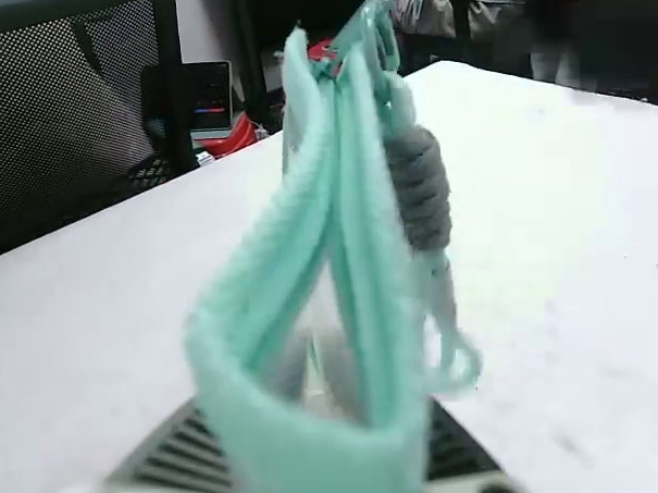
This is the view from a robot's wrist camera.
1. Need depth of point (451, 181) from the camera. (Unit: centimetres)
Estimated at 48.4 centimetres.
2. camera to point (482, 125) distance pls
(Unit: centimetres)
About 57.7 centimetres.
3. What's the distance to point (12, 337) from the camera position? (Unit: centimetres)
36.3 centimetres.
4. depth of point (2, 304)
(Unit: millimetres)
Roughly 393 millimetres from the viewpoint.
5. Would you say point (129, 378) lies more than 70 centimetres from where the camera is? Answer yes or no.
No
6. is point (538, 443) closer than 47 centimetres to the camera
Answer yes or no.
Yes
